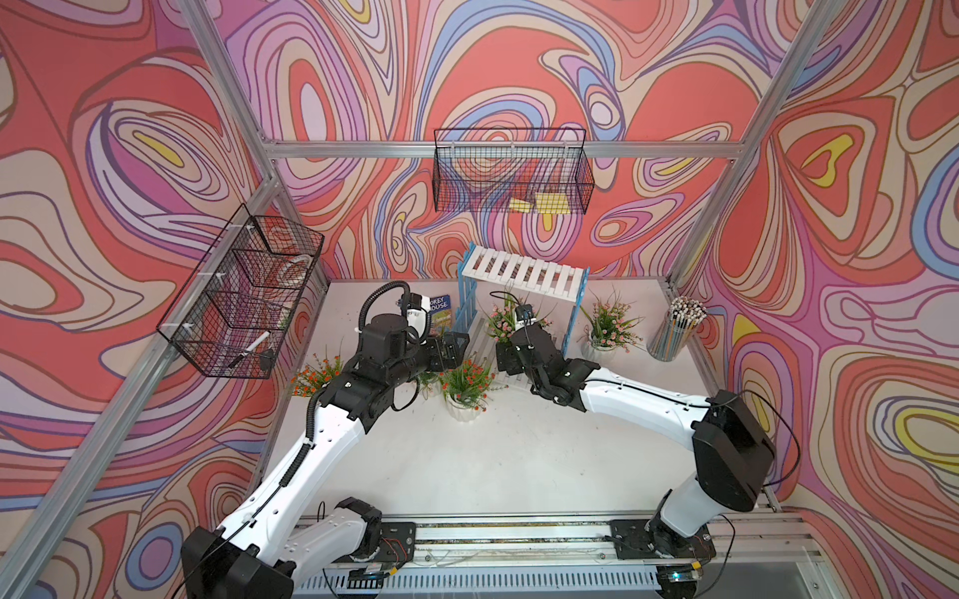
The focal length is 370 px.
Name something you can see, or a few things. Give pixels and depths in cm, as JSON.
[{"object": "pencil holder cup with pencils", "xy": [681, 316], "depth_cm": 90.3}]
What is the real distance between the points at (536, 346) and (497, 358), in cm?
17.8
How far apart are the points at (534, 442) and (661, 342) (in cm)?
44.5
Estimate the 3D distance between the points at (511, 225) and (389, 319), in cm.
65.5
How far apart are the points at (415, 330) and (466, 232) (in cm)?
62.1
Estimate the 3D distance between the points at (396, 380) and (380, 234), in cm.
67.1
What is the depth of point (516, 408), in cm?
93.7
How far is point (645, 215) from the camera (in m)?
1.09
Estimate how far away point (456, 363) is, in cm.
65.4
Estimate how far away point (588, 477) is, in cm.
84.2
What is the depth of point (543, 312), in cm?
82.6
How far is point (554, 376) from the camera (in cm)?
65.9
